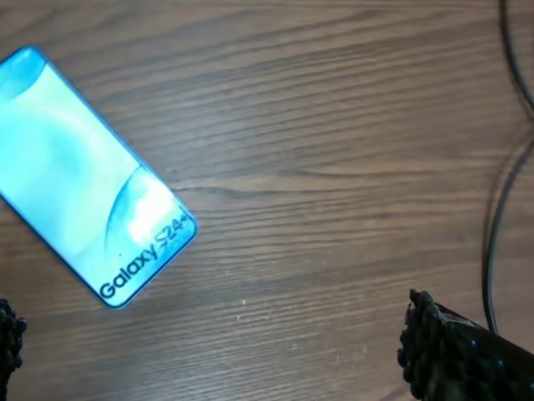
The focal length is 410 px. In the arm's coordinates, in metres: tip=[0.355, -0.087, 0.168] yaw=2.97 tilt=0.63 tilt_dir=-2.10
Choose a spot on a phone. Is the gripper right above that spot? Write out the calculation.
Phone: at (20, 124)
Going straight down, the gripper lands at: (146, 261)
Error right in the image ≈ -0.077 m
Error up in the image ≈ 0.080 m
Image right, in the arm's axes = (cos(yaw), sin(yaw)) = (cos(2.97), sin(2.97)) = (-0.985, 0.171)
Image up, in the arm's axes = (-sin(yaw), cos(yaw)) = (-0.171, -0.985)
Move = error right × image right + error up × image up = -0.077 × (-0.985, 0.171) + 0.080 × (-0.171, -0.985) = (0.062, -0.092) m
Goal = tip + move = (0.355, -0.087) + (0.062, -0.092) = (0.417, -0.179) m
Length of the move = √(0.062² + (-0.092)²) = 0.111 m
Lined up (within 0.02 m)? 0.111 ≥ 0.02, so no
